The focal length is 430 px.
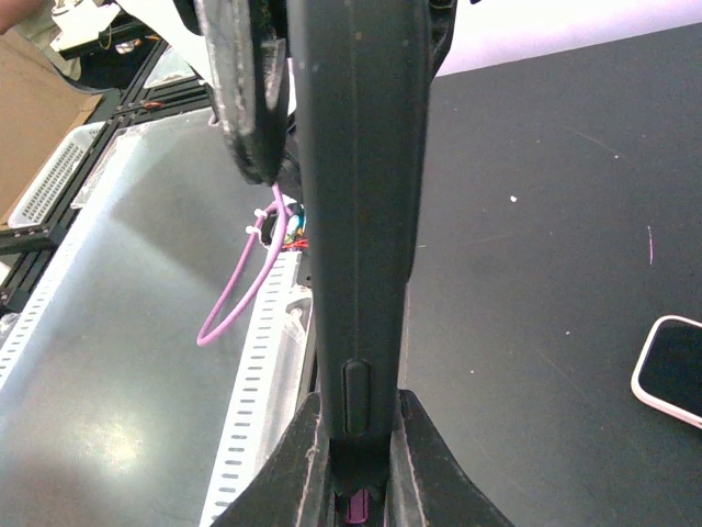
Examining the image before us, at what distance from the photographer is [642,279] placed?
365mm

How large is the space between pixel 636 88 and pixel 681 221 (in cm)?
19.7

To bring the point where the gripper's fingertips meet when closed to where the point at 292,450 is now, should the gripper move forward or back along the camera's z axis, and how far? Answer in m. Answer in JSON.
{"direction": "back", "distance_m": 0.028}

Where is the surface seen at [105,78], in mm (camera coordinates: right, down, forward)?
(-729, -564, 1286)

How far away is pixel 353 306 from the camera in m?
0.061

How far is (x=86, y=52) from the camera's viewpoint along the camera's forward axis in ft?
3.860

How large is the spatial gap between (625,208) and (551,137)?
12.4 centimetres

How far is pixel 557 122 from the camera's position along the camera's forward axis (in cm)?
49.6

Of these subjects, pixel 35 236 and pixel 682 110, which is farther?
pixel 35 236

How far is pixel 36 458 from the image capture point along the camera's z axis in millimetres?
454

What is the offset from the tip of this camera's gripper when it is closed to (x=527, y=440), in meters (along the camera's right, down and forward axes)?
(0.135, 0.101, 0.229)

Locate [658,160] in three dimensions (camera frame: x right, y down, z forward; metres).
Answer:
(0.312, -0.104, 0.425)

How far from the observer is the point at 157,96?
34.05 inches

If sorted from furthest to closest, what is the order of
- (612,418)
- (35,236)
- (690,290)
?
1. (35,236)
2. (690,290)
3. (612,418)

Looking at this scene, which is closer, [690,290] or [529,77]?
[690,290]

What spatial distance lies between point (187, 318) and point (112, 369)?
0.336 ft

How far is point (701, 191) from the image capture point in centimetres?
39.3

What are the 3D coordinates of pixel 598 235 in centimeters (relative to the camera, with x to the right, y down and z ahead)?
(23.7, -2.8, 40.1)

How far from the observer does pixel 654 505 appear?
281mm

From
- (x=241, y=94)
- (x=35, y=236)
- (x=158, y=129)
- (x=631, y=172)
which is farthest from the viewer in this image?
(x=158, y=129)

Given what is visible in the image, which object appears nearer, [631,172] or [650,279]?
[650,279]

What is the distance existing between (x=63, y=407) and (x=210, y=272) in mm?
222

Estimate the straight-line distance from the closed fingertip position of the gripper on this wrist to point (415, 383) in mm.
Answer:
296

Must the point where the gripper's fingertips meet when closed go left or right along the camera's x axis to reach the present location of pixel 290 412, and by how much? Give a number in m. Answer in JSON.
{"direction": "left", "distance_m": 0.055}

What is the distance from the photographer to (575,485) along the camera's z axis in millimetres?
299

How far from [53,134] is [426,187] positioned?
3248 mm

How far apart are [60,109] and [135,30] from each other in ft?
7.858
